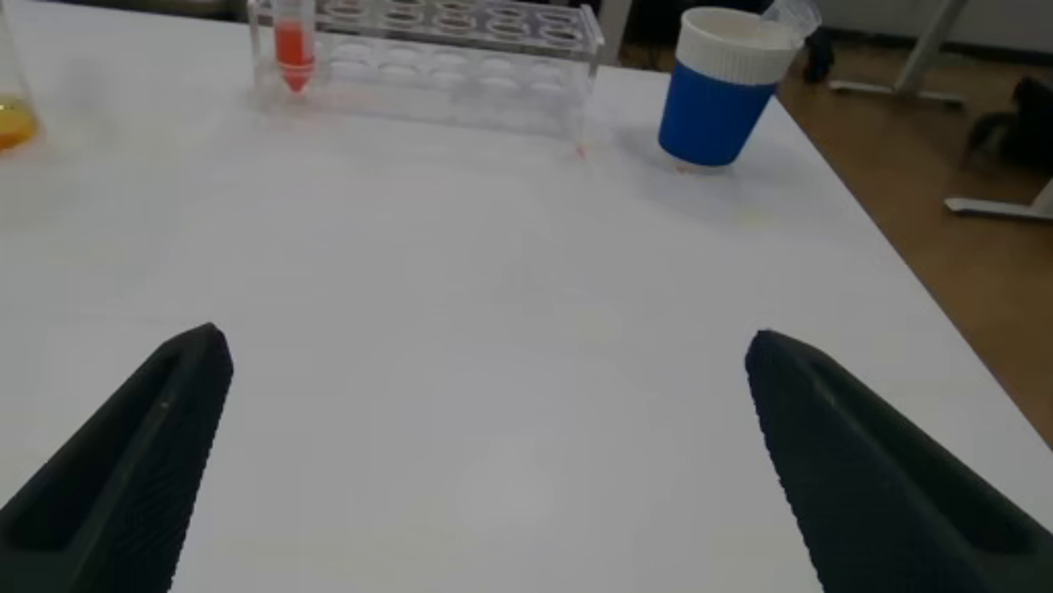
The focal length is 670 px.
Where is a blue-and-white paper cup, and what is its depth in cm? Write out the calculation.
Pixel: (740, 48)
Opposite edges: (672, 78), (769, 98)
Span in pixels = √((769 − 672)² + (98 − 78)²) = 99 px
True span ≈ 6.4 cm
Depth = focal length × true span ÷ span in pixels = 670 × 6.4 ÷ 99 = 43.3 cm
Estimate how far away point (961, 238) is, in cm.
193.2
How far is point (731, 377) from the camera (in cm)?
32.8
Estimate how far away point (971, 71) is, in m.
3.024
